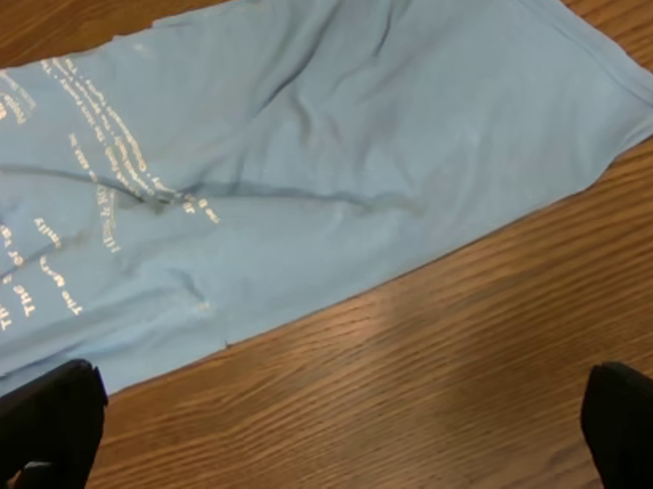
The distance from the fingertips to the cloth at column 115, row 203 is twenty-nine centimetres.
